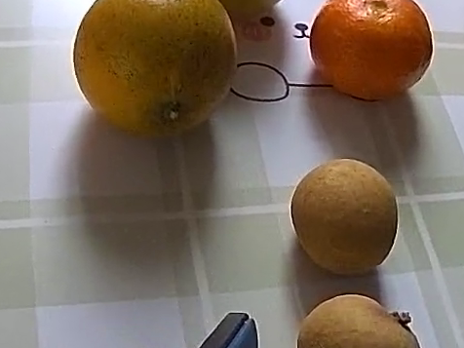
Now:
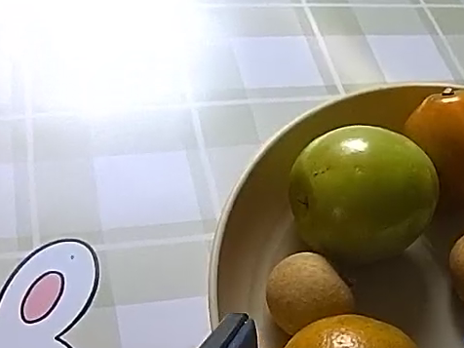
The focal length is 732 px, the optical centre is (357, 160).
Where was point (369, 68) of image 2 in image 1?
out of view
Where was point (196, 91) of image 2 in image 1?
out of view
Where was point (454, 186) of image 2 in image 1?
out of view
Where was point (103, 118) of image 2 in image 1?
out of view
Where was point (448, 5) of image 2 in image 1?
out of view
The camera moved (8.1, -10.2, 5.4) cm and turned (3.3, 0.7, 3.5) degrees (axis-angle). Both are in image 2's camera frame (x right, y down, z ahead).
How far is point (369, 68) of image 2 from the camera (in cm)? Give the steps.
Same point in image 1: out of view, so can't triangulate
Depth: about 32.2 cm
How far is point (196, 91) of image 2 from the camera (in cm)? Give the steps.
Same point in image 1: out of view, so can't triangulate
Depth: about 28.5 cm
